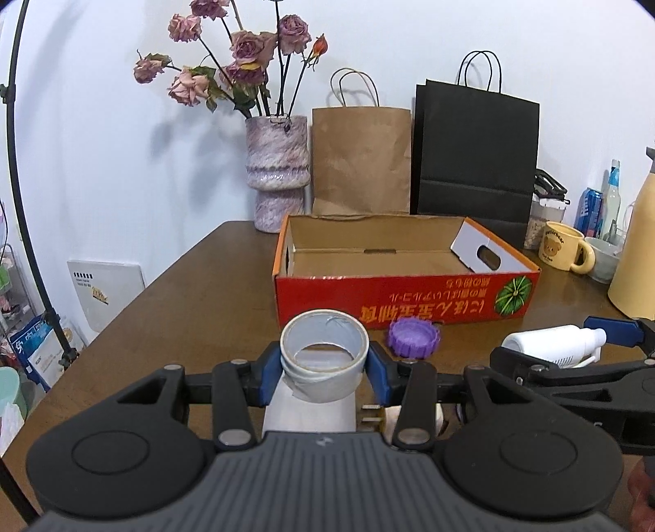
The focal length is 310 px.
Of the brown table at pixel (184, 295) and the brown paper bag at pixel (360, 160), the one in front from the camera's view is the brown table.
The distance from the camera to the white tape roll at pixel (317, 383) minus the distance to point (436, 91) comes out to -13.5 inches.
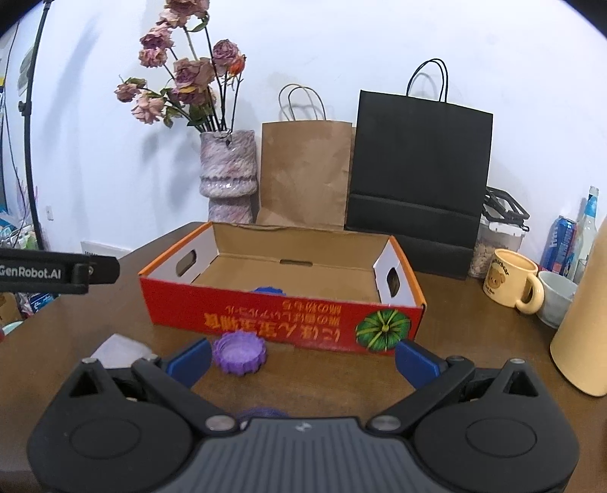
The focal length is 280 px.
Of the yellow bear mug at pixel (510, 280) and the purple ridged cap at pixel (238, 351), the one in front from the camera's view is the purple ridged cap.
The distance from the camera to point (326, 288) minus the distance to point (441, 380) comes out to 14.7 inches.
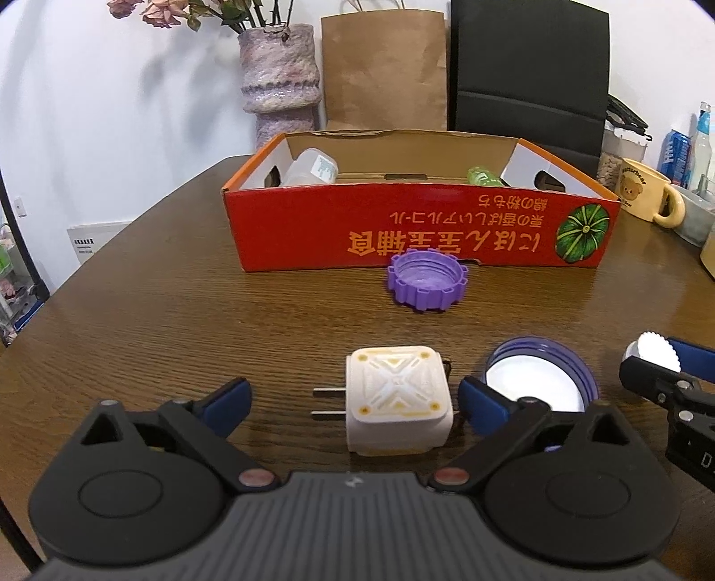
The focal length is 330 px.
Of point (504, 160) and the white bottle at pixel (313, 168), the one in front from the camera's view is the white bottle at pixel (313, 168).
